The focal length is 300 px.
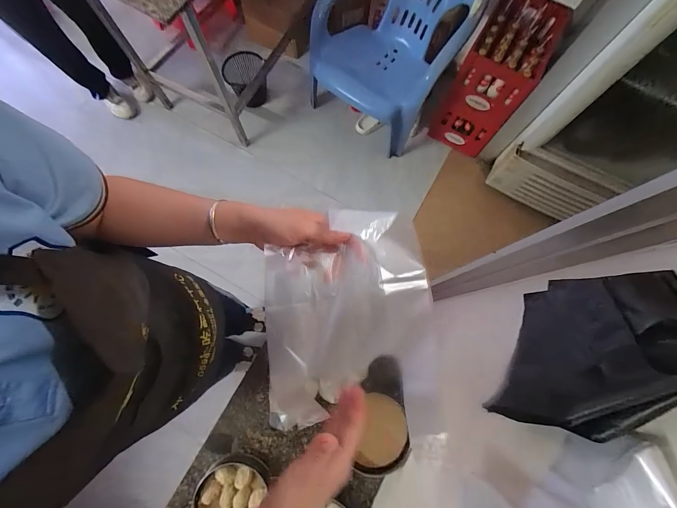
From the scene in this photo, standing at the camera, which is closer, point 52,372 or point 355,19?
point 52,372

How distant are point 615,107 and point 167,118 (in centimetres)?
191.9

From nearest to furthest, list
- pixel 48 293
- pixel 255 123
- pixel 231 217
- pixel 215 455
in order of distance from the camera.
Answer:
pixel 48 293 < pixel 231 217 < pixel 215 455 < pixel 255 123

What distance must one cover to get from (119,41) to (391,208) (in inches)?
53.98

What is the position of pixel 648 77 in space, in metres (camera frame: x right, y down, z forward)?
(0.859, -0.490, 0.837)

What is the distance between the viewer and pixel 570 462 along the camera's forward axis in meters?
0.329

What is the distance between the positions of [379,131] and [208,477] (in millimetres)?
1509

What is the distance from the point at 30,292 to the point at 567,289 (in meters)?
0.586

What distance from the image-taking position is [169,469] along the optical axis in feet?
3.555

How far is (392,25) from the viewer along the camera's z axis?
140.6cm

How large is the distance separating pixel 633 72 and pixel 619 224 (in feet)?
2.652

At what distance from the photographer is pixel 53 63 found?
1.275m

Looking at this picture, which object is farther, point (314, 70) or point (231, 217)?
point (314, 70)

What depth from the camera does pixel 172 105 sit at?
160.0 cm

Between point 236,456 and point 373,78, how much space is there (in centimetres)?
149.6

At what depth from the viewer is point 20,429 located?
0.218 metres

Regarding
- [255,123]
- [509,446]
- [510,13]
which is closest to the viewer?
[509,446]

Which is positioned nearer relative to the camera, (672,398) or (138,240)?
(672,398)

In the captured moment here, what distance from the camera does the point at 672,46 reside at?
2.498ft

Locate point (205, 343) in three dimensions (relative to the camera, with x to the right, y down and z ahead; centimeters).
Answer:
(-26.2, 17.6, 59.3)

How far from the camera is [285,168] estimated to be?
5.404 ft

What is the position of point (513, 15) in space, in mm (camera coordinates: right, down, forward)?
(687, -937, 1187)

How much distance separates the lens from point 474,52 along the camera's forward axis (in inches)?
44.85
